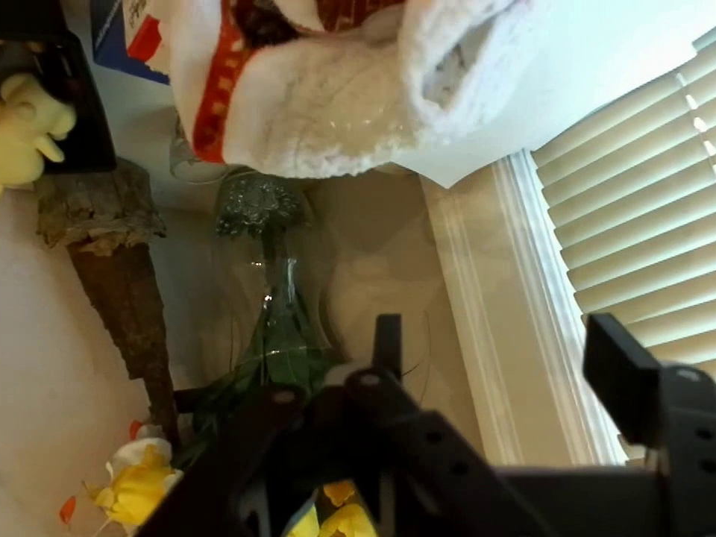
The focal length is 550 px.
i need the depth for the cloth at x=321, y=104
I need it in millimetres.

290 mm

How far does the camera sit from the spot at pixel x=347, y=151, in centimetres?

29.4 cm

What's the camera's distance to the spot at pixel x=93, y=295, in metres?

0.554 m

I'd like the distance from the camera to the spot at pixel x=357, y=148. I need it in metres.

0.293 m

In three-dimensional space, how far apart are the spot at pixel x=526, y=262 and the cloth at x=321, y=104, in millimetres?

250 mm

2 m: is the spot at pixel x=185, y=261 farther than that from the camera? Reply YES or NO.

NO

